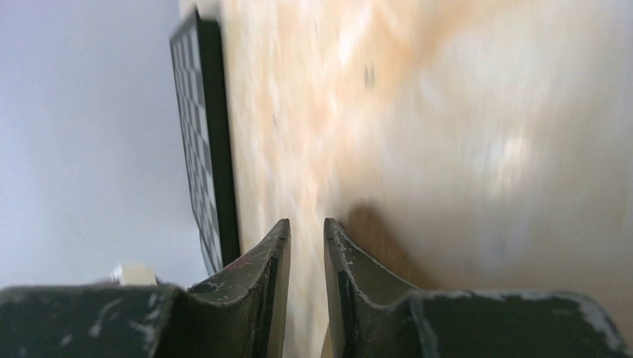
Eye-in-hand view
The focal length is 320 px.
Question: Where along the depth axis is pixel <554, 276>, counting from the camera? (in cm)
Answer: Pixel <554, 276> lies at roughly 6.6 cm from the camera.

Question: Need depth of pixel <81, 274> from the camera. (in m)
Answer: From the viewpoint of this photo, pixel <81, 274> is 0.700 m away.

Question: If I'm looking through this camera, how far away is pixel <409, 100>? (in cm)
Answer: The estimated depth of pixel <409, 100> from the camera is 9.5 cm.

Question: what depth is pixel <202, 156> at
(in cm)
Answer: The estimated depth of pixel <202, 156> from the camera is 36.7 cm.

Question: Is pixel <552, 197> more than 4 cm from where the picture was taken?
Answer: yes

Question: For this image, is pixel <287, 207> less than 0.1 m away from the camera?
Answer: no

